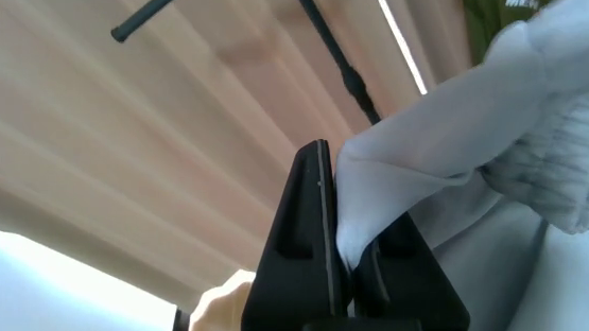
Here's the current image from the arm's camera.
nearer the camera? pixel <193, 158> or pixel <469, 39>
Pixel <469, 39>.

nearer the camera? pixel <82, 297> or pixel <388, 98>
Pixel <388, 98>.

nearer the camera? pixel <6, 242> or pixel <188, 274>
Pixel <6, 242>.

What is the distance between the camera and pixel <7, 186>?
About 1082 mm.

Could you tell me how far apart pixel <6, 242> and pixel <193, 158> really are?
About 731 mm.

